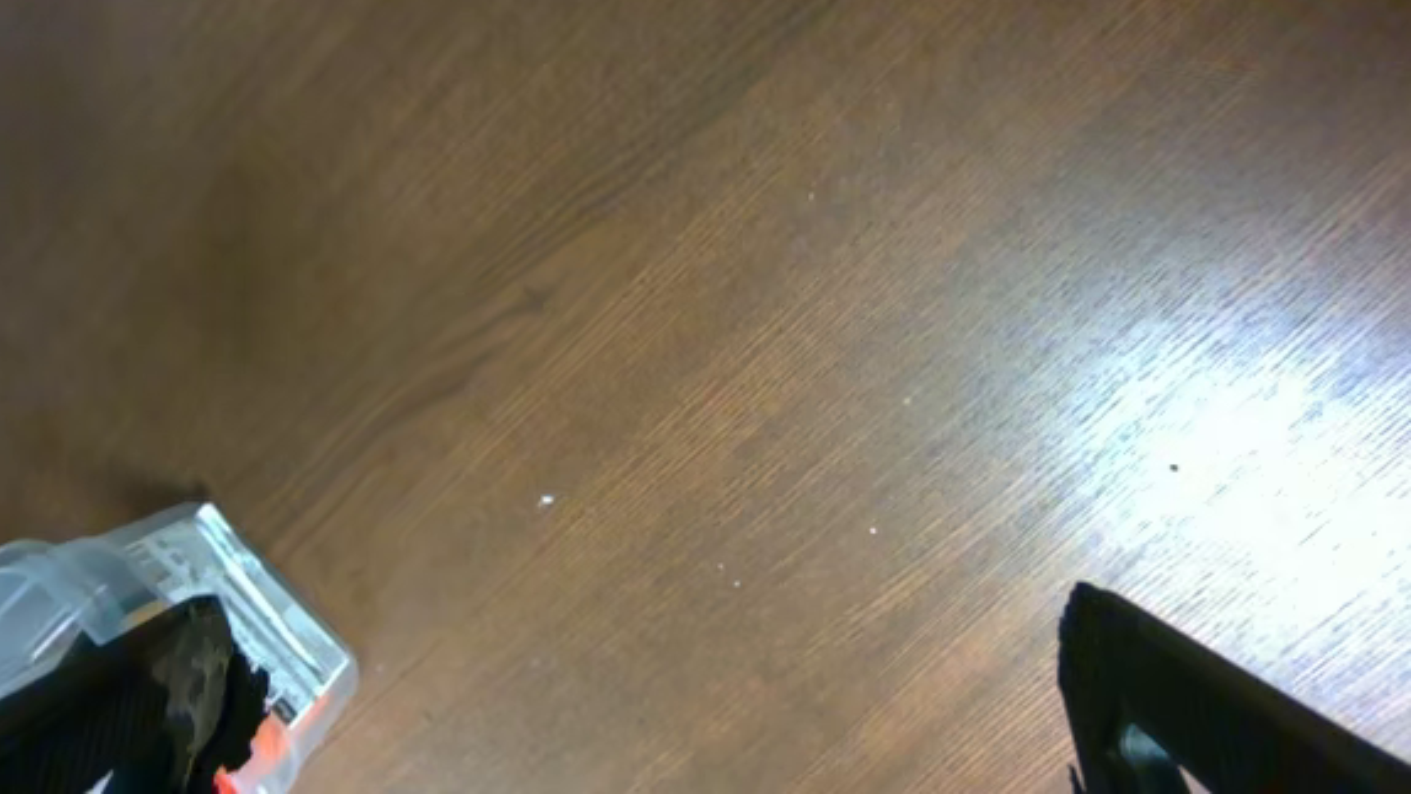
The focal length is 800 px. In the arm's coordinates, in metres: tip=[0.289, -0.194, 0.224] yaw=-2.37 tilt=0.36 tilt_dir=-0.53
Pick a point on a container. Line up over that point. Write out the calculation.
Container: at (43, 593)
Going straight down, the gripper lands at: (677, 386)
Gap right in the picture ≈ -0.208 m
Gap up in the picture ≈ -0.062 m
Picture right, in the arm's axes = (cos(yaw), sin(yaw)) = (cos(-2.37), sin(-2.37)) = (-0.717, -0.697)
Picture up, in the arm's axes = (-sin(yaw), cos(yaw)) = (0.697, -0.717)
Move = gap right · picture right + gap up · picture up = -0.208 · (-0.717, -0.697) + (-0.062) · (0.697, -0.717) = (0.106, 0.189) m
New position = tip + move = (0.289, -0.194) + (0.106, 0.189) = (0.395, -0.005) m
Distance to move = √(0.106² + 0.189²) = 0.217 m
Already lined up (within 0.02 m)? 0.217 ≥ 0.02, so no
